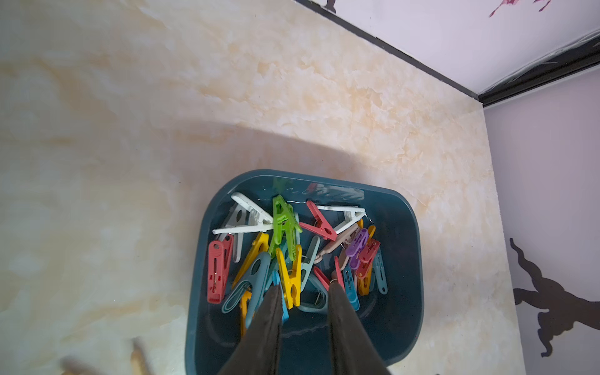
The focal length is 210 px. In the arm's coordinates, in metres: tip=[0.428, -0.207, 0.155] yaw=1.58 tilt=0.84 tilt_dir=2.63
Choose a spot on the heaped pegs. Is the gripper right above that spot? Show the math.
Heaped pegs: at (321, 224)
Where the gripper would land: (235, 264)
Gap right in the image ~ 0.095 m
Gap up in the image ~ 0.038 m
Image right, in the arm's axes = (cos(yaw), sin(yaw)) = (cos(1.58), sin(1.58)) = (-0.009, 1.000)
Image up, in the arm's axes = (-sin(yaw), cos(yaw)) = (-1.000, -0.009)
Move = gap right * image right + gap up * image up = 0.095 * (-0.009, 1.000) + 0.038 * (-1.000, -0.009) = (-0.039, 0.095) m
Target = tip + move = (0.428, -0.207) + (-0.039, 0.095) = (0.389, -0.112) m
Distance to move = sqrt((-0.039)**2 + 0.095**2) = 0.103 m
Lined up (within 0.02 m)? 0.103 >= 0.02, so no
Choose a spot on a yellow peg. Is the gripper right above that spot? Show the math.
Yellow peg: at (289, 275)
Where the gripper would land: (235, 264)
Gap right in the image ~ 0.052 m
Gap up in the image ~ -0.011 m
Image right, in the arm's axes = (cos(yaw), sin(yaw)) = (cos(1.58), sin(1.58)) = (-0.009, 1.000)
Image up, in the arm's axes = (-sin(yaw), cos(yaw)) = (-1.000, -0.009)
Move = gap right * image right + gap up * image up = 0.052 * (-0.009, 1.000) + (-0.011) * (-1.000, -0.009) = (0.011, 0.052) m
Target = tip + move = (0.428, -0.207) + (0.011, 0.052) = (0.439, -0.155) m
Distance to move = sqrt(0.011**2 + 0.052**2) = 0.053 m
Lined up (within 0.02 m)? 0.053 >= 0.02, so no
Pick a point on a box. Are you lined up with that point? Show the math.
Box: at (405, 260)
Where the gripper would land: (235, 264)
Gap right in the image ~ 0.204 m
Gap up in the image ~ -0.003 m
Image right, in the arm's axes = (cos(yaw), sin(yaw)) = (cos(1.58), sin(1.58)) = (-0.009, 1.000)
Image up, in the arm's axes = (-sin(yaw), cos(yaw)) = (-1.000, -0.009)
Move = gap right * image right + gap up * image up = 0.204 * (-0.009, 1.000) + (-0.003) * (-1.000, -0.009) = (0.001, 0.204) m
Target = tip + move = (0.428, -0.207) + (0.001, 0.204) = (0.429, -0.003) m
Distance to move = sqrt(0.001**2 + 0.204**2) = 0.204 m
Lined up (within 0.02 m)? 0.204 >= 0.02, so no
